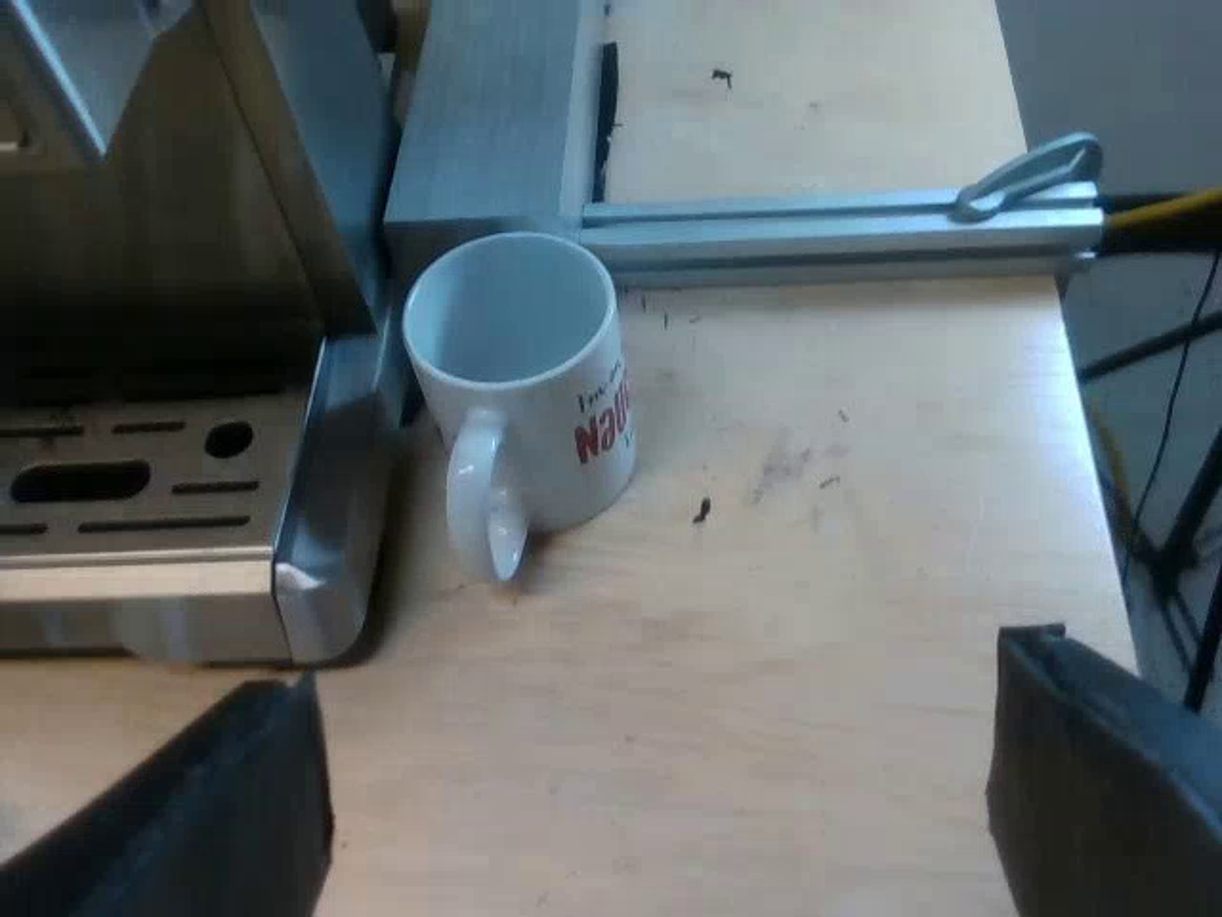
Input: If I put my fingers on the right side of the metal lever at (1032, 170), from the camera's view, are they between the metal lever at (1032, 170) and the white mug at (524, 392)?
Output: No.
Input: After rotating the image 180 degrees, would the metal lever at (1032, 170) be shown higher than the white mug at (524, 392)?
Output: No.
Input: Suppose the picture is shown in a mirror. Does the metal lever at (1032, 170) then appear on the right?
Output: No.
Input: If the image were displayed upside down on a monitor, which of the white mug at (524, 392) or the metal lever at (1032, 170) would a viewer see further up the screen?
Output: The white mug.
